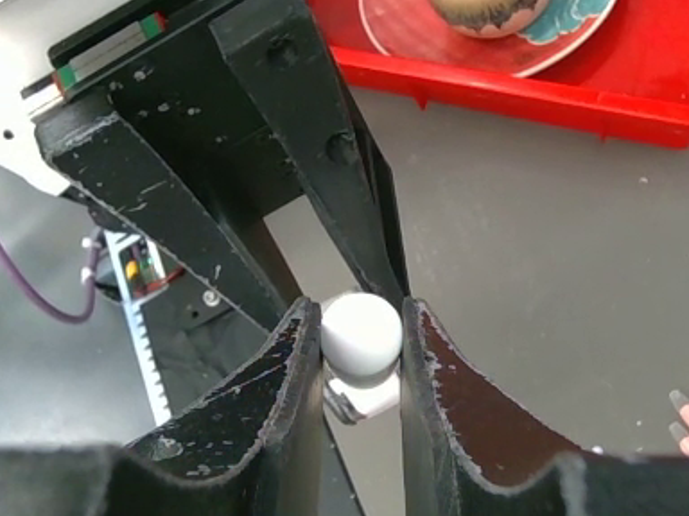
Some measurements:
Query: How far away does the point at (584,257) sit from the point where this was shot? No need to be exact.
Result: ~49 cm.
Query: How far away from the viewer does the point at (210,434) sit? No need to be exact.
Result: ~8 cm.
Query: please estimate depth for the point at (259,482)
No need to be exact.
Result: ~6 cm.
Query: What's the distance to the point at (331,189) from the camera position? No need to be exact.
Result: ~19 cm.
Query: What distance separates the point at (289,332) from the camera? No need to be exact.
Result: ~12 cm.
